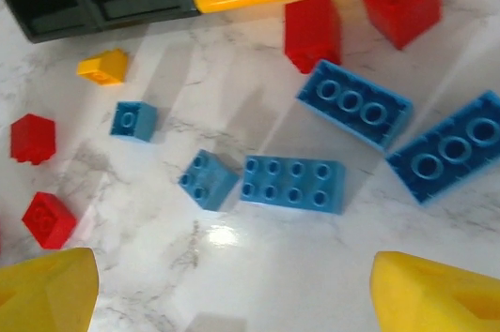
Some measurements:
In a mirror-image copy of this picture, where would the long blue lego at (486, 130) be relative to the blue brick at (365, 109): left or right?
left
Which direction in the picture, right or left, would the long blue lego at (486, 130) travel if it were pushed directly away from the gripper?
right
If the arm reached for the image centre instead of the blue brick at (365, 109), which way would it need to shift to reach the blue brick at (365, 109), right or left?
right
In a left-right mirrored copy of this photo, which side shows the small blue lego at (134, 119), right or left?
right
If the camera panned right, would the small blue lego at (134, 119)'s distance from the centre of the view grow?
yes
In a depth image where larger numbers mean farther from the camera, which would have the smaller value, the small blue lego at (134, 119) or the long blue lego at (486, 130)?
the long blue lego
